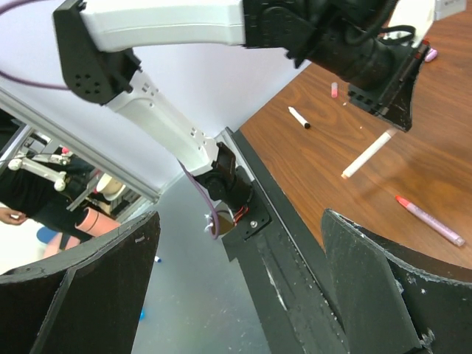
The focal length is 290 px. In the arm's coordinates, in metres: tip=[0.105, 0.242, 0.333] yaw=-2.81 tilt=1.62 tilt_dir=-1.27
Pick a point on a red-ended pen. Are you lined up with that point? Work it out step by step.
Red-ended pen: pixel (446, 232)
Where the gripper would land if lowered straight down: (406, 345)
Gap right in the image ≈ 0.092 m
Gap up in the image ≈ 0.114 m
Image right, in the arm's axes = (cos(yaw), sin(yaw)) = (cos(-2.81), sin(-2.81)) = (-0.946, -0.326)
Image up, in the arm's axes = (-sin(yaw), cos(yaw)) = (0.326, -0.946)
Move = gap right * image right + gap up * image up = 0.092 * (-0.946, -0.326) + 0.114 * (0.326, -0.946) = (-0.050, -0.138) m
Target = tip + move = (0.105, 0.242) + (-0.050, -0.138) = (0.055, 0.104) m
Distance to move = sqrt((-0.050)^2 + (-0.138)^2) = 0.147 m
Lined up (within 0.02 m)? 0.147 >= 0.02, so no
